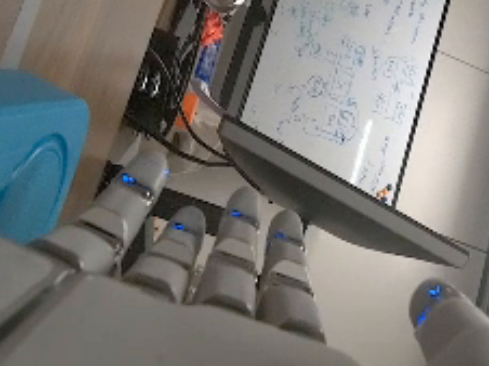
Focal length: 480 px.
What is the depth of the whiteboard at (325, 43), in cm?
211.9
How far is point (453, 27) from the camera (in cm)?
238.7
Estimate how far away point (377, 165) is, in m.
2.11
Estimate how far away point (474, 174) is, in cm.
241.2
